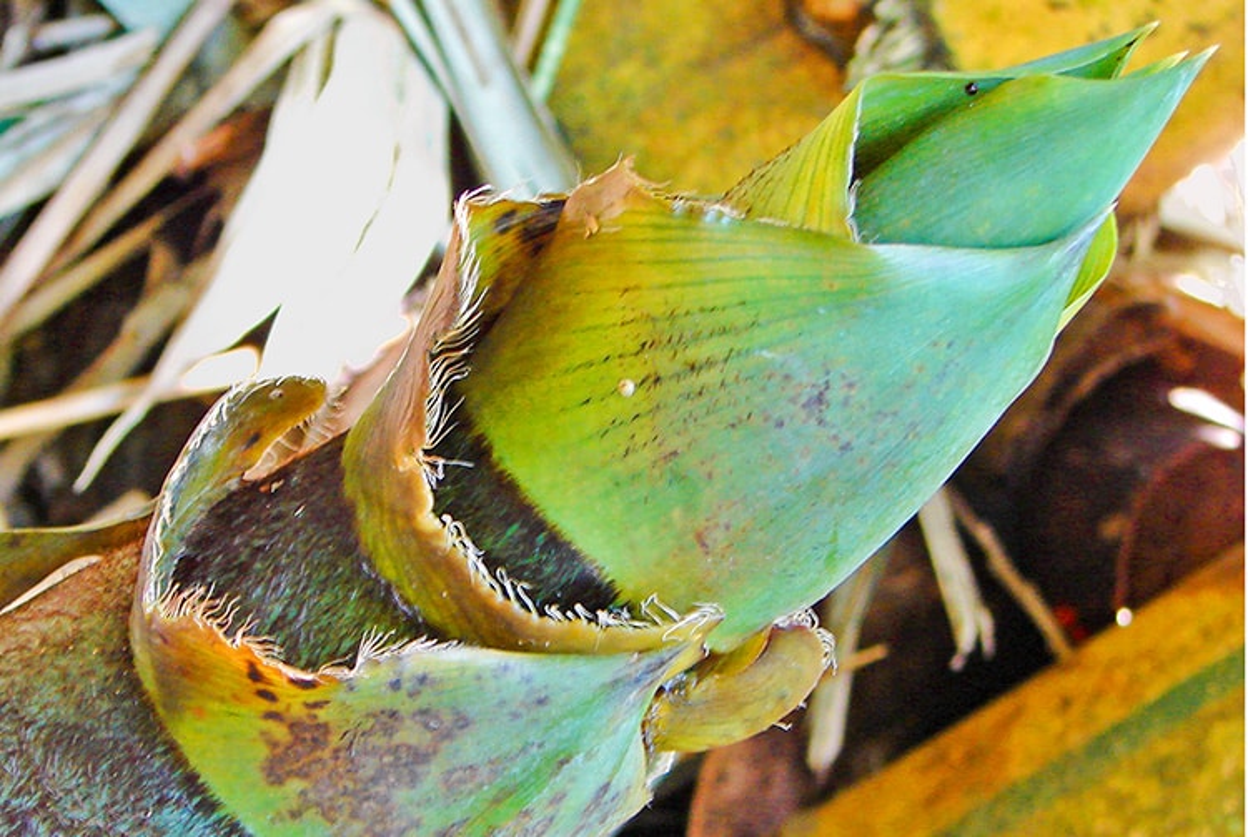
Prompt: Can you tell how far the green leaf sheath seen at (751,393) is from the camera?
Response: About 23.0 centimeters

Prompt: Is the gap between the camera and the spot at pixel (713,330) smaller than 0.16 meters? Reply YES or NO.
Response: NO

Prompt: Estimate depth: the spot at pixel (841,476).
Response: About 23.5 centimeters

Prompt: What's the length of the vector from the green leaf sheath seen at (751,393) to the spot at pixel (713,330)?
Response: About 1.0 centimeters

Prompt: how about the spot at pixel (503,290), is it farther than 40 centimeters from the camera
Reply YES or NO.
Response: NO

